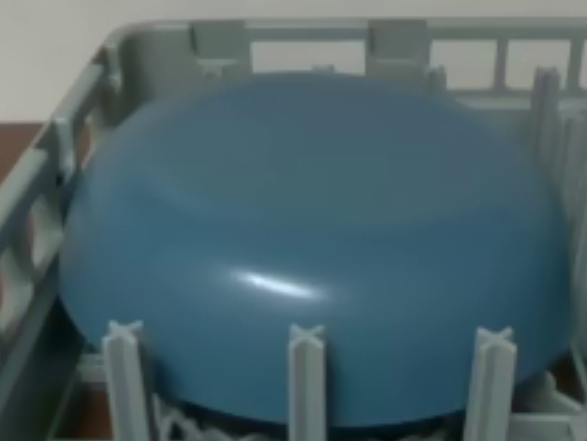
Which is nearest the camera out of the surface at (94, 439) and the surface at (397, 290)? Answer in a sentence.
Of the surface at (94, 439) and the surface at (397, 290), nearest the camera position is the surface at (397, 290).
How far is the surface at (372, 374) from me, looking through this camera? Answer in a sentence.
The distance between the lens and the surface at (372, 374) is 27.8 cm.
the surface at (136, 228) or the surface at (473, 369) nearer to camera
Answer in a sentence.
When the surface at (136, 228) and the surface at (473, 369) are compared by distance to the camera, the closer is the surface at (473, 369).
